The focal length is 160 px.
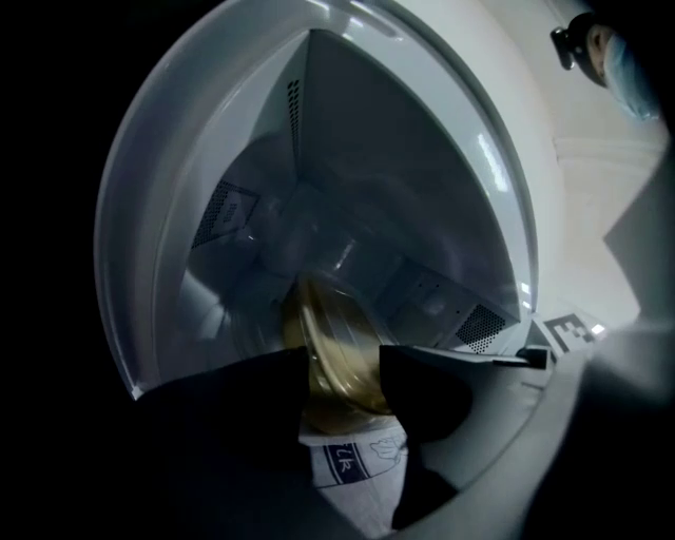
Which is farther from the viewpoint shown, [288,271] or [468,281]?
[288,271]

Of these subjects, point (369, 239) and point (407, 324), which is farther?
point (369, 239)

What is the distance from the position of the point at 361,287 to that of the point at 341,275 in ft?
0.192

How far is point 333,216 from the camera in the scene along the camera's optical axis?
303 mm

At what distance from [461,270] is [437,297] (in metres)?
0.073

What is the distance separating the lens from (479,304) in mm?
181

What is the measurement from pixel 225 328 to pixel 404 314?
28.8 cm

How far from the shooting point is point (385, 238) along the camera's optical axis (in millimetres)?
324

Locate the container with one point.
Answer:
(334, 344)

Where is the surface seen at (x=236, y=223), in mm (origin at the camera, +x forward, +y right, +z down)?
(167, -122, -55)

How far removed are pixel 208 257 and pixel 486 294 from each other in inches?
13.13

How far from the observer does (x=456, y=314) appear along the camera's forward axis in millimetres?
205

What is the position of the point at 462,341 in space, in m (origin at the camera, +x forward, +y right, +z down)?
(0.178, 0.172, 0.100)

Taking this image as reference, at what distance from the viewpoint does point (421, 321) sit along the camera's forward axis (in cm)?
25.1

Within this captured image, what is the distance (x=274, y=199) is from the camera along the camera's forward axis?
22.7cm

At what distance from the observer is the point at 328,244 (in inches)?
12.67

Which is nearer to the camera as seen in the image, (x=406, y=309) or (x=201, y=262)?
(x=201, y=262)

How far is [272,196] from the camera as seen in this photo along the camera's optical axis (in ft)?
0.715
